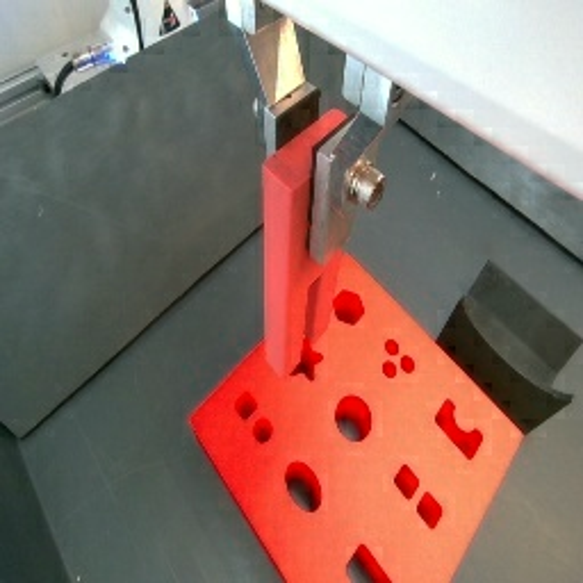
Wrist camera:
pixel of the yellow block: Not visible
pixel of the slender red peg: (285, 265)
the point at (176, 333) range from camera: 0.437m
big flat red block position in the image: (365, 467)
